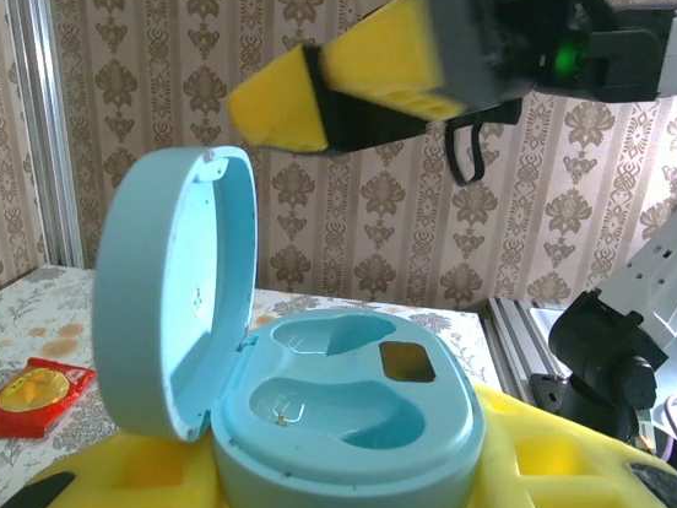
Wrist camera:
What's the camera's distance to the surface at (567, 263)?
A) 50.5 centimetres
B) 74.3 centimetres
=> B
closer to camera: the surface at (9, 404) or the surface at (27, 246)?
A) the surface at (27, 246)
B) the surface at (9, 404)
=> B
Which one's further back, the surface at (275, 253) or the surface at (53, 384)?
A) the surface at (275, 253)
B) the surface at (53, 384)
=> A
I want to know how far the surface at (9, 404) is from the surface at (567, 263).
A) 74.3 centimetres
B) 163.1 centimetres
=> A
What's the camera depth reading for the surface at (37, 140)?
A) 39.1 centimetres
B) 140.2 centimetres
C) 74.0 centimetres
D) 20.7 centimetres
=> C
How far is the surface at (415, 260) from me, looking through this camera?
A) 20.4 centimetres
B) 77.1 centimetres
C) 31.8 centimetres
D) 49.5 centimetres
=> B
